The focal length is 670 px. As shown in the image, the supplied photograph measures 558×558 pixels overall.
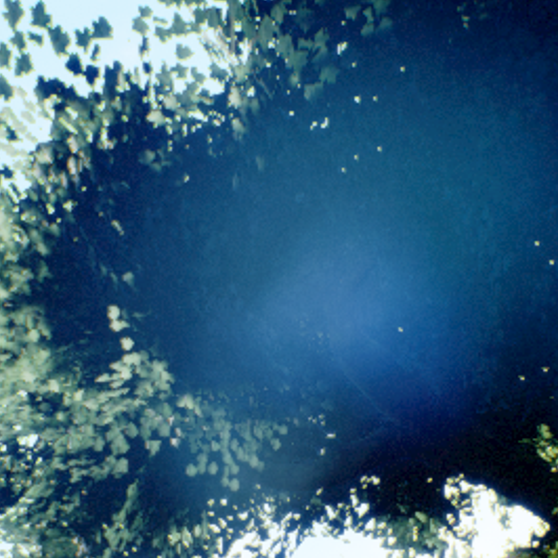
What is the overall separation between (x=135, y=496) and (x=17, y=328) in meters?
6.55

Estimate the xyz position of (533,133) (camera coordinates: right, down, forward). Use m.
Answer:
(7.55, -4.12, 21.00)

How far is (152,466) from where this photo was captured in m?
21.6

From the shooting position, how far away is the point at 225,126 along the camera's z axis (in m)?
22.3

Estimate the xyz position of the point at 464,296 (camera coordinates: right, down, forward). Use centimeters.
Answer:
(565, 66, 2066)

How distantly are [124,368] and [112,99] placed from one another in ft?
37.8

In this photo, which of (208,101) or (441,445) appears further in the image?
(441,445)

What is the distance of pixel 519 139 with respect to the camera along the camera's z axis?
21312 millimetres

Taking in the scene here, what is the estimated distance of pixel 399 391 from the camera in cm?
2405

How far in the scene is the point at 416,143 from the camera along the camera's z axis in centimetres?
2029

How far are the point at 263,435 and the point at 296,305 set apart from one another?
23.2 feet

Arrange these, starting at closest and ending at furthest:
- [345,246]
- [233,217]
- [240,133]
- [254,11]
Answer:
[254,11] → [240,133] → [233,217] → [345,246]

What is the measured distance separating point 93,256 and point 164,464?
319 inches

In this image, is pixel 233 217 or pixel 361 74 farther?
pixel 233 217

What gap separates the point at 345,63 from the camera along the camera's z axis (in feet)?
56.6

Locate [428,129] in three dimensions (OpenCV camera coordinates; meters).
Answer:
(4.51, -4.30, 21.39)

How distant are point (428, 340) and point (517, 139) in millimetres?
6791

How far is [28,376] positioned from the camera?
19484 millimetres

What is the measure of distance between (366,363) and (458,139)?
308 inches

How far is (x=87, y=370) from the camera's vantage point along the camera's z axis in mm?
19802

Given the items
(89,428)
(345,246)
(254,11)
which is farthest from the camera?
(345,246)

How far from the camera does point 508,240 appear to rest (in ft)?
88.6

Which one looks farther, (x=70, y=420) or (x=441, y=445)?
(x=441, y=445)
